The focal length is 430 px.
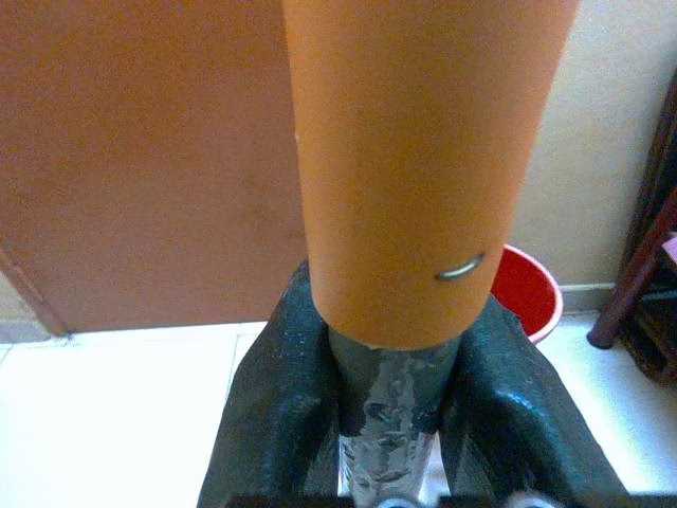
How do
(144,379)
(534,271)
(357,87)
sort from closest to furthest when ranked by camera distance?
(357,87)
(534,271)
(144,379)

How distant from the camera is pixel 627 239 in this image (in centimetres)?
86.8

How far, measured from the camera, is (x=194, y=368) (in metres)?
0.94

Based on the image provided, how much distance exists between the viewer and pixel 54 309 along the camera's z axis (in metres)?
0.98

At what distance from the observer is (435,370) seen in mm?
64

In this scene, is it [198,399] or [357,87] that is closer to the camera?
[357,87]

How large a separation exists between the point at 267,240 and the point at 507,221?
839 millimetres

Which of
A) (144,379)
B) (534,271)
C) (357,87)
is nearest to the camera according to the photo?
(357,87)

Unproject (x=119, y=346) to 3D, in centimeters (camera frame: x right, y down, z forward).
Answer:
(-53.0, 21.6, 100.5)

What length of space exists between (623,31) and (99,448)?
1.15m

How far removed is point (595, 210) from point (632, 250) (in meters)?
0.11

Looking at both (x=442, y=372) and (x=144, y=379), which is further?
(x=144, y=379)

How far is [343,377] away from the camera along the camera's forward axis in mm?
68

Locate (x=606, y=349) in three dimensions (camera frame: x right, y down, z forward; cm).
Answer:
(57.7, 20.8, 93.5)

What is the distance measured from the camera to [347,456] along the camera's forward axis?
0.08 meters

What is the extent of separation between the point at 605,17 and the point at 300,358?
2.565 feet

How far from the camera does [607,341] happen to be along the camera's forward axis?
92.2 centimetres

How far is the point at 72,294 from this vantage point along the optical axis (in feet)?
3.13

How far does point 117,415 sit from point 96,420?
0.137 feet

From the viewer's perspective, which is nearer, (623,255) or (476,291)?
(476,291)

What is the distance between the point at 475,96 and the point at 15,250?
3.532 ft

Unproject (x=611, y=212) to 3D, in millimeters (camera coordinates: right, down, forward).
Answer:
(537, -86, 853)

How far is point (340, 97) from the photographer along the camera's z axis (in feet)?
0.17
